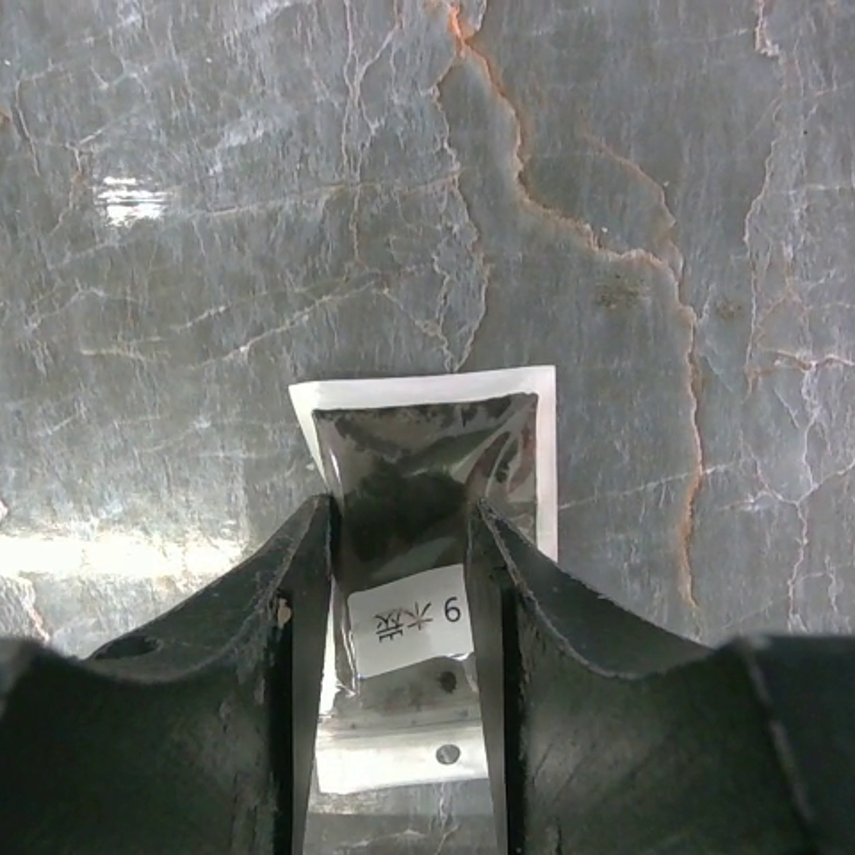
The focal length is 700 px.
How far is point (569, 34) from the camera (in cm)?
14.6
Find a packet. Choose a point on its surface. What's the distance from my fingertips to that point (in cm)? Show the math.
Where the fingertips would meet: pixel (396, 512), depth ≈ 14.9 cm
Packet: pixel (407, 449), depth ≈ 15.2 cm
Forward = object depth - fingertip depth = 15.2 - 14.9 = 0.3 cm
Right of the fingertips ≈ 0.2 cm
Down from the fingertips ≈ -1.3 cm
Straight-line distance = sqrt(forward^2 + right^2 + down^2) = sqrt(0.3^2 + 0.2^2 + (-1.3)^2) = 1.3 cm
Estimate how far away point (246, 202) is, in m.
0.145
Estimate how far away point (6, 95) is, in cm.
13.9
